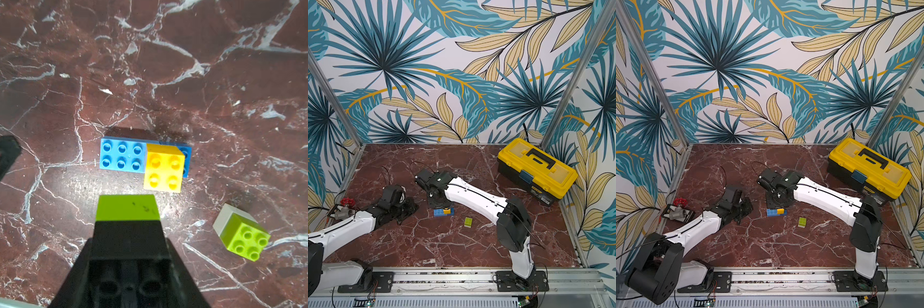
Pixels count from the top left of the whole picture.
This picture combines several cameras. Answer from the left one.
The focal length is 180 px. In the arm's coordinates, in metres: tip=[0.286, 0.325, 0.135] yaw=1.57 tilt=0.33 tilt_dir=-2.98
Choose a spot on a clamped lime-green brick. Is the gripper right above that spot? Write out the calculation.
Clamped lime-green brick: pixel (127, 208)
Spot straight below the gripper: (128, 247)
Gap right in the picture ≈ -0.001 m
Gap up in the picture ≈ 0.019 m
Picture right, in the arm's axes = (cos(yaw), sin(yaw)) = (cos(1.57), sin(1.57)) = (0.001, 1.000)
Picture up, in the arm's axes = (-sin(yaw), cos(yaw)) = (-1.000, 0.001)
Move = gap right × picture right + gap up × picture up = -0.001 × (0.001, 1.000) + 0.019 × (-1.000, 0.001) = (-0.019, -0.001) m
Target = tip + move = (0.286, 0.325) + (-0.019, -0.001) = (0.267, 0.324) m
Distance to move = √((-0.019)² + (-0.001)²) = 0.019 m
Lined up (within 0.02 m)? 0.019 < 0.02, so yes
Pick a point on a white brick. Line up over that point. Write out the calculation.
White brick: pixel (222, 220)
Spot straight below the gripper: (128, 247)
Gap right in the picture ≈ 0.101 m
Gap up in the picture ≈ -0.048 m (measured in the arm's xy plane; from this camera angle, the point appears above the landing spot)
Picture right, in the arm's axes = (cos(yaw), sin(yaw)) = (cos(1.57), sin(1.57)) = (0.001, 1.000)
Picture up, in the arm's axes = (-sin(yaw), cos(yaw)) = (-1.000, 0.001)
Move = gap right × picture right + gap up × picture up = 0.101 × (0.001, 1.000) + (-0.048) × (-1.000, 0.001) = (0.048, 0.101) m
Target = tip + move = (0.286, 0.325) + (0.048, 0.101) = (0.334, 0.426) m
Distance to move = √(0.048² + 0.101²) = 0.112 m
Lined up already (within 0.02 m)? 0.112 ≥ 0.02, so no
